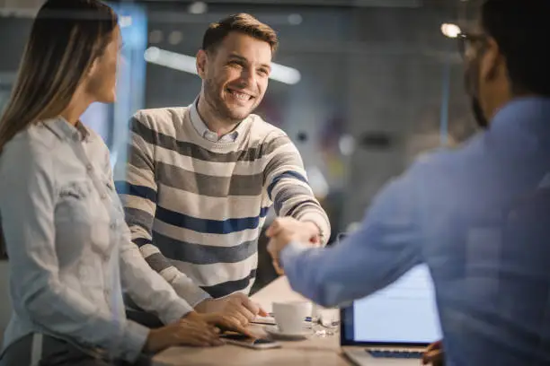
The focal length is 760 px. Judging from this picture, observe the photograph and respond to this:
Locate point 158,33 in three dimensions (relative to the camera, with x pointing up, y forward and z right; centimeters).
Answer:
(37, 187, -29)

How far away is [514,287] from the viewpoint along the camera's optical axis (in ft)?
4.40

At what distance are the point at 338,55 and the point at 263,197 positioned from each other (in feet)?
1.32

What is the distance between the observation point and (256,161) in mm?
1929

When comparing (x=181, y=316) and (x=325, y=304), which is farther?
(x=181, y=316)

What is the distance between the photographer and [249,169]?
6.27ft

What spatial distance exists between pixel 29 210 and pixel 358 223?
747 mm

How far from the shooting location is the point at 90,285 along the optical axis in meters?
1.73

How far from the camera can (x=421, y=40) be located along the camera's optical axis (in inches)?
72.7

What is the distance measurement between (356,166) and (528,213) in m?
0.57

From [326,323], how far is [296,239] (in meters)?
0.54

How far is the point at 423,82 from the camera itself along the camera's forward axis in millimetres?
1826

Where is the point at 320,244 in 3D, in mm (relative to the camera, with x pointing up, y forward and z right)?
(-141, 1738, 104)

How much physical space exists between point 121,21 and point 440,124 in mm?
797

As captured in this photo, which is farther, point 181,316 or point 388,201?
point 181,316

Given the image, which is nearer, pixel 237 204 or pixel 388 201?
pixel 388 201

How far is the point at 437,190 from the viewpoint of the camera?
1312 mm

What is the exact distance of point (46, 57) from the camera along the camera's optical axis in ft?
5.64

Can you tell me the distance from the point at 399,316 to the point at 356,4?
0.77 metres

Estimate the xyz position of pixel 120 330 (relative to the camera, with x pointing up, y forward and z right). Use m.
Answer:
(-0.35, 1.79, -0.36)

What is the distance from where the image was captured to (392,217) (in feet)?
4.33
